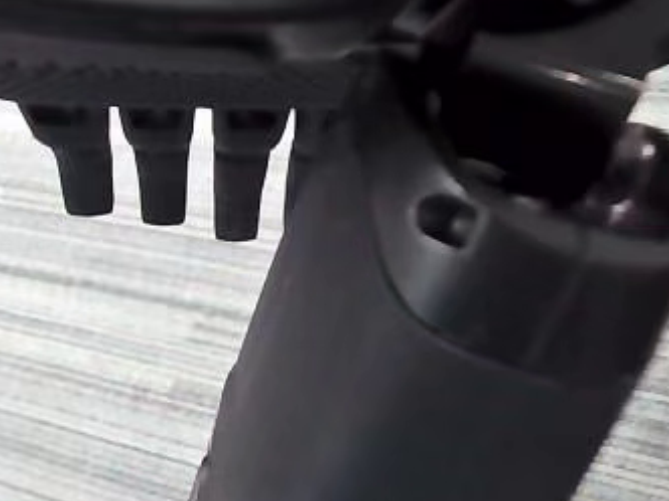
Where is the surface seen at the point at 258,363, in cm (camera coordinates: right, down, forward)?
(-1.2, 1.8, 9.9)

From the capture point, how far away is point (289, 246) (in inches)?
3.56

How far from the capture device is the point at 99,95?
7.3 centimetres

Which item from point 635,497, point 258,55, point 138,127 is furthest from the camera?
point 635,497

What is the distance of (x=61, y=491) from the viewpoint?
1.837 feet

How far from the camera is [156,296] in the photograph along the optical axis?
63.5 cm

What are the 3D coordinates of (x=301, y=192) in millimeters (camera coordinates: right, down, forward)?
(-5, -9, 91)

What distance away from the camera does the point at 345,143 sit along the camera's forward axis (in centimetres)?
7.2

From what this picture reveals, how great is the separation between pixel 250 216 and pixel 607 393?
3.93 inches

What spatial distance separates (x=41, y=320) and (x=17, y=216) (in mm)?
149

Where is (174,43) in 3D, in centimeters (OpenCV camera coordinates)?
(-1.5, -2.0, 5.6)

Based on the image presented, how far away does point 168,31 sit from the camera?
2.15 inches

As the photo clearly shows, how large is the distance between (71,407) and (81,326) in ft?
0.281

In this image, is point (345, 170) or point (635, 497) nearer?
point (345, 170)

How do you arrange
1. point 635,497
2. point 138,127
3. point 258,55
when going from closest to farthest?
point 258,55 < point 138,127 < point 635,497

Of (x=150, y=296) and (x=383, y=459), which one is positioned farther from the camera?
(x=150, y=296)

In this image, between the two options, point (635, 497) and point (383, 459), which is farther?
point (635, 497)

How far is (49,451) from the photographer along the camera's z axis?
576mm

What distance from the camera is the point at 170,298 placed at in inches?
24.93

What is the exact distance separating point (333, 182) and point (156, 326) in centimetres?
58.6

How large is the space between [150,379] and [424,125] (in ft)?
1.928

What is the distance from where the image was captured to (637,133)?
7.0cm

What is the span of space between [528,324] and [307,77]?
34 millimetres
